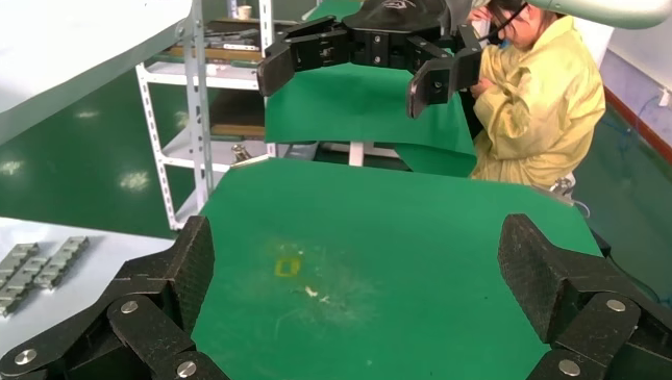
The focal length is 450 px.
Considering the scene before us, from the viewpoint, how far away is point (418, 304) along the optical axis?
0.56 m

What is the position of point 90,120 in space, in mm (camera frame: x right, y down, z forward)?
(-1615, -459, 2927)

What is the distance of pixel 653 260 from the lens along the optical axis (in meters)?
2.23

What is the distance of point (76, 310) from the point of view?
674mm

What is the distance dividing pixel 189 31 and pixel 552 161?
1.32 meters

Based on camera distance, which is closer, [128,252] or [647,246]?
[128,252]

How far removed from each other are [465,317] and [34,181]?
2.50 m

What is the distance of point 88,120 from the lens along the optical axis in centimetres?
292.4

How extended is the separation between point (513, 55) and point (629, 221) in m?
1.47

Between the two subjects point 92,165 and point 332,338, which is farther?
point 92,165

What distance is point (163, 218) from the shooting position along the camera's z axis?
216.6 cm

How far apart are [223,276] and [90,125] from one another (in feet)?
9.05

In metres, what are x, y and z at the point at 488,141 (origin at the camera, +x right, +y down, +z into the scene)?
(0.535, -0.172, 1.616)

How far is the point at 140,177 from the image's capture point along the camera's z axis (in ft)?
7.95

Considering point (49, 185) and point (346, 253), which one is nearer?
point (346, 253)

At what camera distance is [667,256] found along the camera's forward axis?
2264mm

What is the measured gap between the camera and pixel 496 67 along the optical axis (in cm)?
166.4

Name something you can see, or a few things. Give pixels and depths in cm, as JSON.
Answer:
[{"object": "yellow coat", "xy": [538, 101], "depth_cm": 144.9}]
